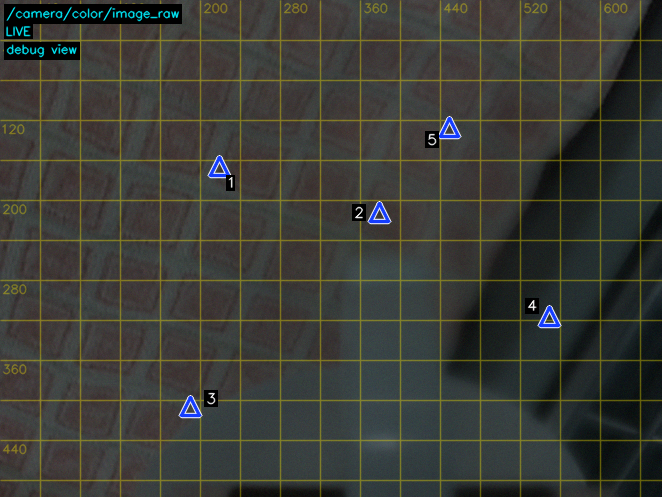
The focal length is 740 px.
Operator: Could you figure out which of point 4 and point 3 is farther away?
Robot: Point 3 lies farther out.
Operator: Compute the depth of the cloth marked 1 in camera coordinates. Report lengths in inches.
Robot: 8.3 inches.
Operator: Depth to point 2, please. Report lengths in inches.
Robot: That's 8.4 inches.
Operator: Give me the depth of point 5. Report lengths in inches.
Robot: That's 8.3 inches.
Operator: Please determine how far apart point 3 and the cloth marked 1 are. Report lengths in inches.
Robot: That's roughly 3.1 inches.
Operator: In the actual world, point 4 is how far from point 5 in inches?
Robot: 2.3 inches or so.
